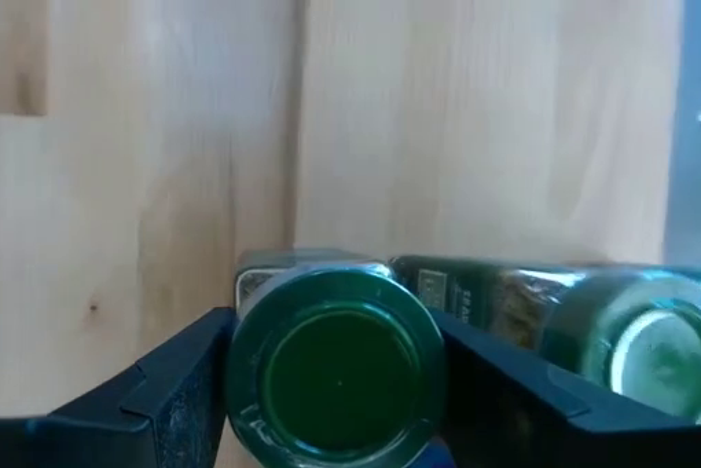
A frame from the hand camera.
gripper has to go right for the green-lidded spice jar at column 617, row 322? yes
